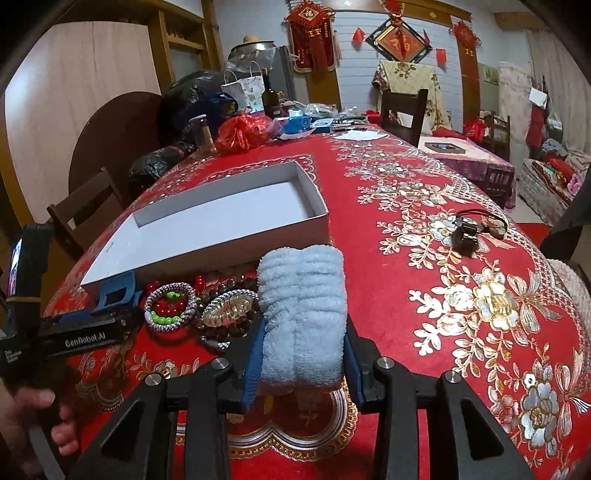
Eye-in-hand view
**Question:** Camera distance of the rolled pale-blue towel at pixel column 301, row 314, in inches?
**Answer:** 4.1 inches

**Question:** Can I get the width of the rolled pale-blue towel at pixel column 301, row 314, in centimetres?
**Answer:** 4.0 centimetres

